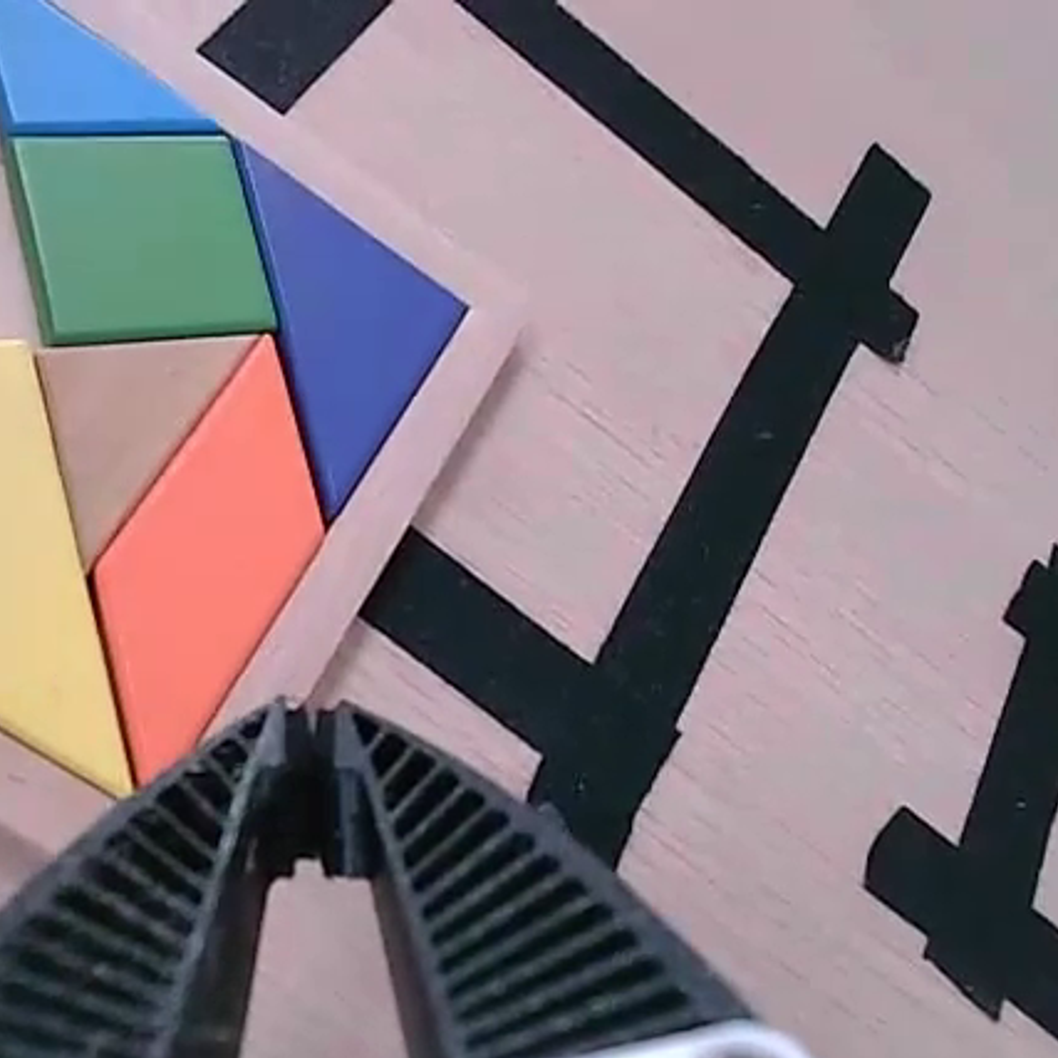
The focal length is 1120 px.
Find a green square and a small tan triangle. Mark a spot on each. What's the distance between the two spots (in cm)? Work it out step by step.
Green square: pixel (135, 229), depth ≈ 17.8 cm
Small tan triangle: pixel (125, 402), depth ≈ 16.8 cm
Difference across the image ≈ 2.9 cm
Depth difference = 17.8 - 16.8 = 1.0 cm
Straight-line distance = √(difference across the image² + depth difference²) = √(2.9² + 1.0²) = 3.1 cm
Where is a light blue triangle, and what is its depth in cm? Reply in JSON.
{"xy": [58, 80], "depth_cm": 18.2}
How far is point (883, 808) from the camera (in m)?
0.21
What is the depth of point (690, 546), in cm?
20.8
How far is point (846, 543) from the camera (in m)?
0.22
